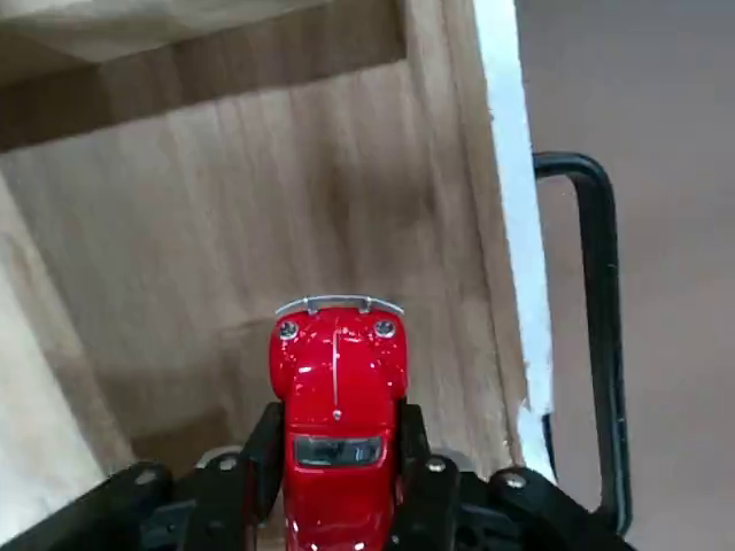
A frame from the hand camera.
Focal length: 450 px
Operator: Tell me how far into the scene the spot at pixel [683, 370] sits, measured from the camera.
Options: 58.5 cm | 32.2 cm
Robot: 32.2 cm
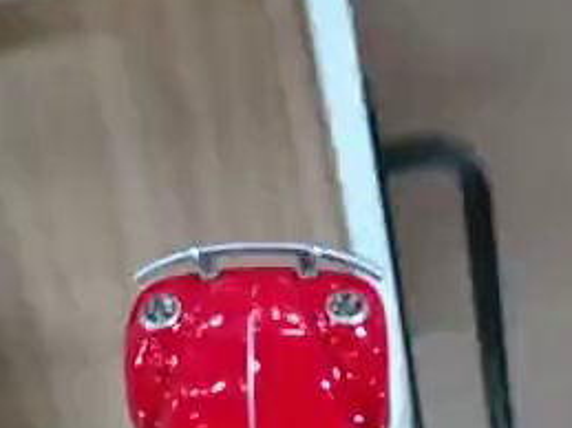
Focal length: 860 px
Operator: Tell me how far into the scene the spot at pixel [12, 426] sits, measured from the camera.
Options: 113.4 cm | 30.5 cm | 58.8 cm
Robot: 30.5 cm
